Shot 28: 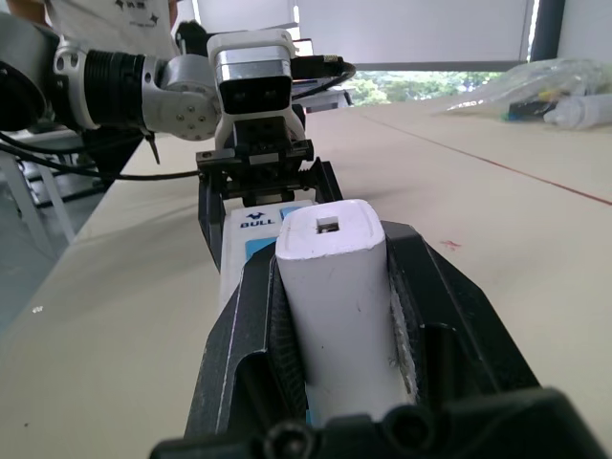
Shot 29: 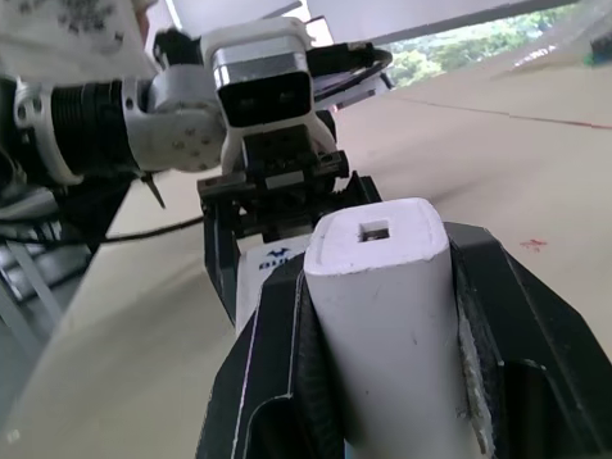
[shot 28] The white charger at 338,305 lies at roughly 7.3 centimetres from the camera.
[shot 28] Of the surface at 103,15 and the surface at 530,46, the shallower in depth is the surface at 530,46.
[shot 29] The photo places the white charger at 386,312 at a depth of 7.3 centimetres.
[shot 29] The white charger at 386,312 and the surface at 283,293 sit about 1.6 centimetres from each other.
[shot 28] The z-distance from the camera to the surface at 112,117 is 28.3 centimetres.
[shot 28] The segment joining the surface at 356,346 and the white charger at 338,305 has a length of 1.0 centimetres.
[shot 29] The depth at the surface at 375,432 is 7.8 centimetres.
